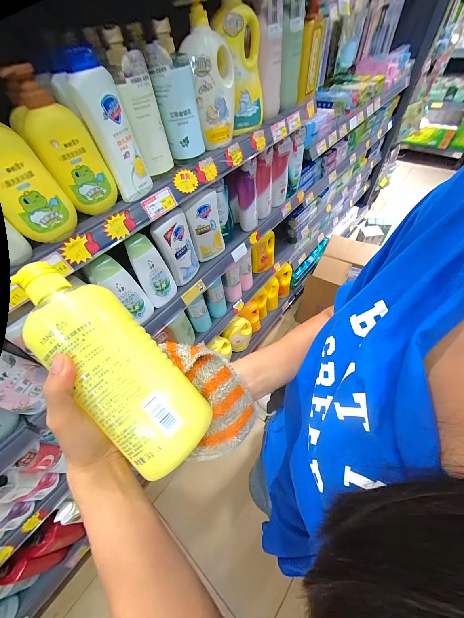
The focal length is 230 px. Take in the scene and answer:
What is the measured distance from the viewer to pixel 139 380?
0.670 feet

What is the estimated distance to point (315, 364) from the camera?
0.27m

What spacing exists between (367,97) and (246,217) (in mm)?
811

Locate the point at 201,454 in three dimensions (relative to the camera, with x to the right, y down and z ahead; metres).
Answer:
(-0.032, 0.156, 0.247)

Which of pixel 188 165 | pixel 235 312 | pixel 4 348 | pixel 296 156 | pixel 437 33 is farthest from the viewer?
pixel 437 33

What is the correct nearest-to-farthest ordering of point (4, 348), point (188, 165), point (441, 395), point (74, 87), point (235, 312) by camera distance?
point (441, 395)
point (74, 87)
point (4, 348)
point (188, 165)
point (235, 312)

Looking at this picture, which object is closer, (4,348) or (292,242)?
(4,348)

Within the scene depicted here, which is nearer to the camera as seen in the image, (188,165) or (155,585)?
(155,585)

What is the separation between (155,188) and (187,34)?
28.8 centimetres

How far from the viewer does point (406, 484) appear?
0.14m

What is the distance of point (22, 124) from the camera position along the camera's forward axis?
33.3 cm

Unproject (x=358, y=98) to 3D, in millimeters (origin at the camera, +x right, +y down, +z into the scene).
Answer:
(526, -878, 958)

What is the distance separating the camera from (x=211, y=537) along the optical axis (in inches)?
37.60

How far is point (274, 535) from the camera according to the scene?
14.58 inches

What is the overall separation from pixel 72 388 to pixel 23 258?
302 millimetres

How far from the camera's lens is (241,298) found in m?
1.06

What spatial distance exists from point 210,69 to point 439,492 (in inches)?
27.39

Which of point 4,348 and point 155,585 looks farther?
point 4,348

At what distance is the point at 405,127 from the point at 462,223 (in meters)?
1.93

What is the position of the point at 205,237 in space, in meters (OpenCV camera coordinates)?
(-0.083, -0.221, 0.707)

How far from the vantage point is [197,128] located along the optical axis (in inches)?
19.43

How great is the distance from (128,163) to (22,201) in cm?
17.9

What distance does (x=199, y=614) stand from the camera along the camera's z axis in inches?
7.32
